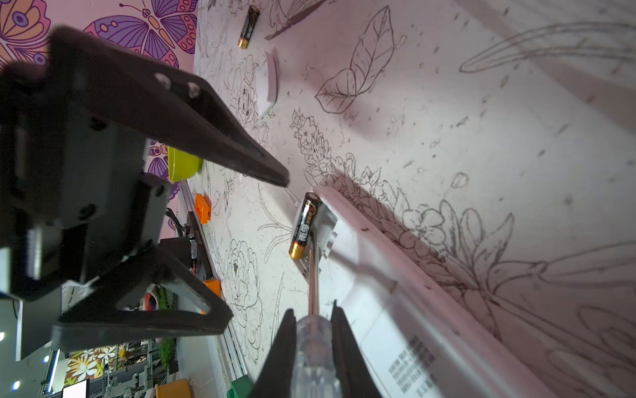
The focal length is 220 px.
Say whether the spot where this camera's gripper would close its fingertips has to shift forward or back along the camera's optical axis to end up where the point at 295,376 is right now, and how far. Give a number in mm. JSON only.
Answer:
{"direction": "back", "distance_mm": 33}

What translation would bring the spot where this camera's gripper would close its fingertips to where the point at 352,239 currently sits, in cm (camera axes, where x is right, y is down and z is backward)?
(2.1, -2.9, -2.0)

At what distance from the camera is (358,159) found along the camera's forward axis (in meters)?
0.134

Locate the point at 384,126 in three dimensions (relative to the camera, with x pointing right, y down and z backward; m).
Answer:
(0.039, -0.033, -0.120)

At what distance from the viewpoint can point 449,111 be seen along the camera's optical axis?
95 mm

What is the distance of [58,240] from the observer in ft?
0.357

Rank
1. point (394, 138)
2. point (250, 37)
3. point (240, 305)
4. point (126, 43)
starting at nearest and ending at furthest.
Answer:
point (394, 138)
point (250, 37)
point (240, 305)
point (126, 43)

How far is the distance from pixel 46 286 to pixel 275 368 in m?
0.129

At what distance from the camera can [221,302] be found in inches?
5.82

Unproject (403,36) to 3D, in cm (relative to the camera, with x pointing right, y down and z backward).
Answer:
(4.5, -7.3, -11.1)

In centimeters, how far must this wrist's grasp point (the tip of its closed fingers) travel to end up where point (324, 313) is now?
4.9

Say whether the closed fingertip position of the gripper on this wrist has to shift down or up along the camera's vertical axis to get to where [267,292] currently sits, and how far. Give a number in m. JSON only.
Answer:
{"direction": "down", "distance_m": 0.044}

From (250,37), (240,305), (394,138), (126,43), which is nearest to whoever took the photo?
(394,138)

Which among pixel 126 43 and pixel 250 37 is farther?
pixel 126 43

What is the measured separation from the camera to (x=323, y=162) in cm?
15.9

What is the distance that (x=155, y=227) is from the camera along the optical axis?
0.510 ft

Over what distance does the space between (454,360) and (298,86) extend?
183mm

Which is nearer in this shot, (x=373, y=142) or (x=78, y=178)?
(x=78, y=178)

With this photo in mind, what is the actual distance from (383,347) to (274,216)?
0.464ft

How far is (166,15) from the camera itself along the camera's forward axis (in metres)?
0.514

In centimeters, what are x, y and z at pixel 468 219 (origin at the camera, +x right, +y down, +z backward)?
(6.2, 1.0, -8.9)

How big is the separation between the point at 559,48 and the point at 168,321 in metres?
0.198

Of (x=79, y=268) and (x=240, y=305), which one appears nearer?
(x=79, y=268)

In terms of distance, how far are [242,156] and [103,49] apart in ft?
0.181

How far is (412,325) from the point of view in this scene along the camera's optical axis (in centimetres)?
9.0

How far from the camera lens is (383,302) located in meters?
0.102

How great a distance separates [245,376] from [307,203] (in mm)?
249
